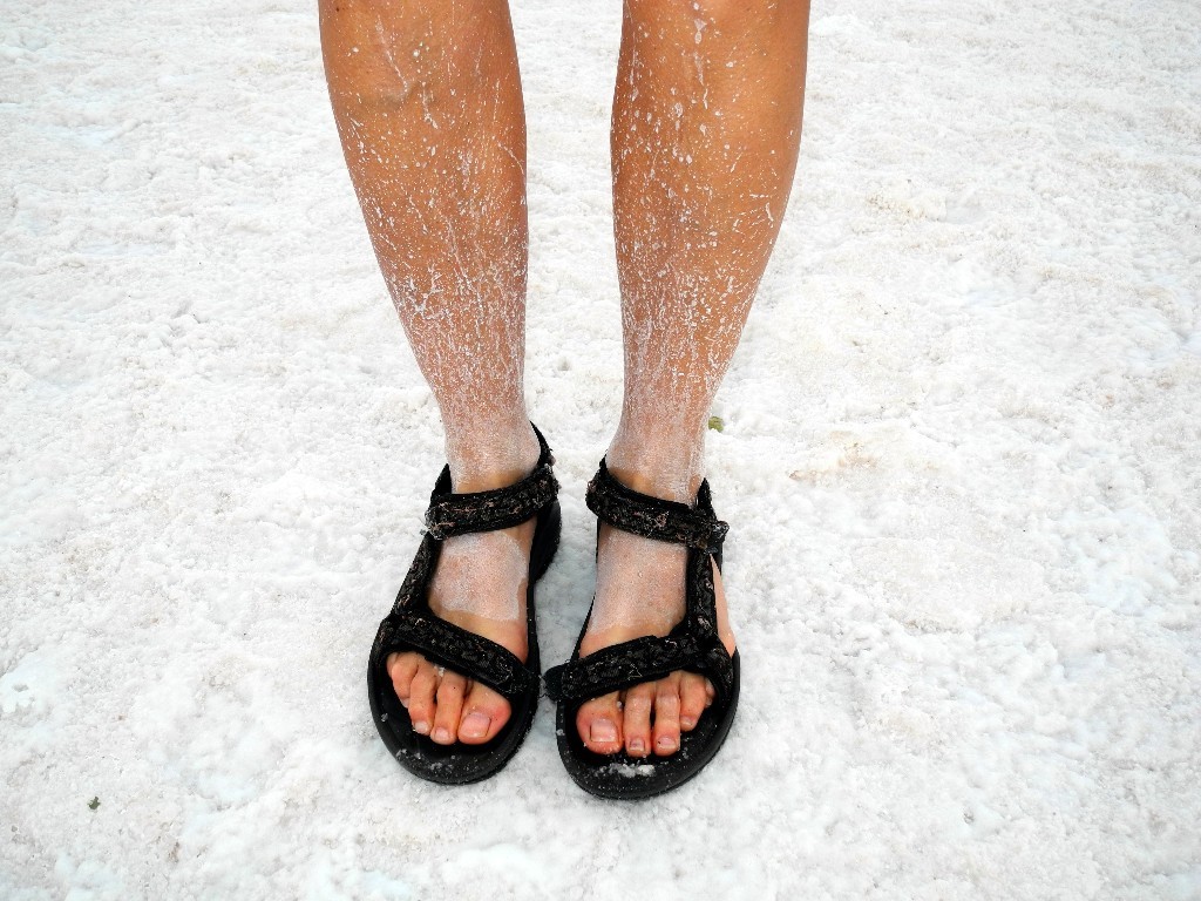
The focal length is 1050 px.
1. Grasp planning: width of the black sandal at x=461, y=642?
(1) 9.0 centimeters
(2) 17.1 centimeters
(1) 9.0 centimeters
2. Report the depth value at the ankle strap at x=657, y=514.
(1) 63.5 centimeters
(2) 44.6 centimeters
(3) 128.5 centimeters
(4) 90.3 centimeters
(1) 63.5 centimeters
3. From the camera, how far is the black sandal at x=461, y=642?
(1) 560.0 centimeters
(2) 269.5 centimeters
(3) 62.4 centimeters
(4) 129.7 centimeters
(3) 62.4 centimeters
